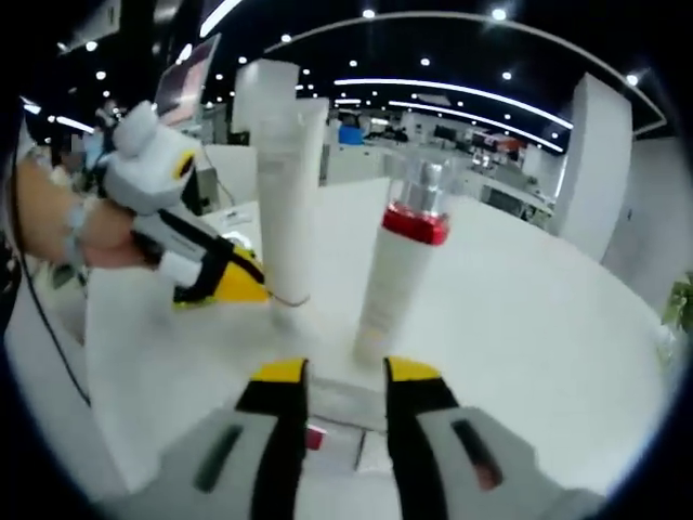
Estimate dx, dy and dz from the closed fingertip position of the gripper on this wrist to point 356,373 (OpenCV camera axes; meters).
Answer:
(-0.003, 0.039, 0.042)

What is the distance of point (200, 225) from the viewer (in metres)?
0.19

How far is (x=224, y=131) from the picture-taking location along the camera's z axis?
12.536 feet

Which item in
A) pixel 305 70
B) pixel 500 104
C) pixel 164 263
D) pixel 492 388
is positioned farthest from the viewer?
pixel 305 70

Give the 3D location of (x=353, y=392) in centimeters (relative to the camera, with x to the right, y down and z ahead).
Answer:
(0.4, 8.5, 12.6)

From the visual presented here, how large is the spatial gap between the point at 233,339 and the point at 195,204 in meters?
0.61

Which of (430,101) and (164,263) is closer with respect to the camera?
(164,263)

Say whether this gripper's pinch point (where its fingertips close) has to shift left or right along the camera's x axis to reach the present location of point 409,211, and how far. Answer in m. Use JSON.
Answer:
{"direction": "right", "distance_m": 0.022}

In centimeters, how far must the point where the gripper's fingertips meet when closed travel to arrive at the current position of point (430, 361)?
9.5

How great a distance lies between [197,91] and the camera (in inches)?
12.12

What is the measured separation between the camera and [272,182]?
13.6 cm

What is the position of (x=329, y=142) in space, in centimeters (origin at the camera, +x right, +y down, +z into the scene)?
(-23.5, -159.1, 281.3)

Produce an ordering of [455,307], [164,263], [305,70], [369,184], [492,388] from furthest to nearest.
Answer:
[305,70] > [369,184] > [455,307] > [492,388] > [164,263]

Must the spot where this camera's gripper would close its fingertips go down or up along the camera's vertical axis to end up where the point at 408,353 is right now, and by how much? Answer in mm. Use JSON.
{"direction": "down", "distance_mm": 32}

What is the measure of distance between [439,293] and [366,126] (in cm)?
570.9

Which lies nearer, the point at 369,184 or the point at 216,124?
the point at 369,184

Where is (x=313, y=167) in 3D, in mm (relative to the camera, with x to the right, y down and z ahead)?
(-22, -60, 139)

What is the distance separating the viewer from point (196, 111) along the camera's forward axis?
32.8 cm

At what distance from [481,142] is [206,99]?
6049mm

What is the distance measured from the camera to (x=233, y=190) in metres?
1.76

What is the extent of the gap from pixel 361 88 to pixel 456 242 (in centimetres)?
567.7

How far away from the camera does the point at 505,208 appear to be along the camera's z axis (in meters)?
2.31

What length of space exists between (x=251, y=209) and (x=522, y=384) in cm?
53.7

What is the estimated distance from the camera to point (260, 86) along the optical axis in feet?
10.43

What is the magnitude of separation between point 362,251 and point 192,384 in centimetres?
28.1

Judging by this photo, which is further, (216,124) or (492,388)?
(216,124)

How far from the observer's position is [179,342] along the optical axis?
15.9cm
